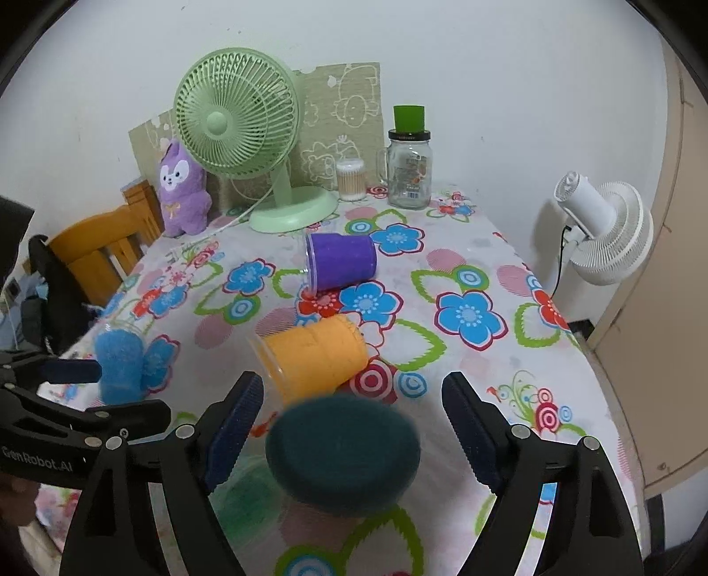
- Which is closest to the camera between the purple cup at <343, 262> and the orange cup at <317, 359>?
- The nearer one is the orange cup.
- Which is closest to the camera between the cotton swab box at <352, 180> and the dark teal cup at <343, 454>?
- The nearer one is the dark teal cup.
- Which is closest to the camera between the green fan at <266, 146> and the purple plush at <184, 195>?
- The nearer one is the green fan.
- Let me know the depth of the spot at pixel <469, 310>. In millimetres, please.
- It's 280 mm away.
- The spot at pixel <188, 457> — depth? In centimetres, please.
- The spot at pixel <188, 457> sits about 6.1 cm away.
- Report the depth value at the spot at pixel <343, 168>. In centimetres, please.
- I'd say 47.2 cm.
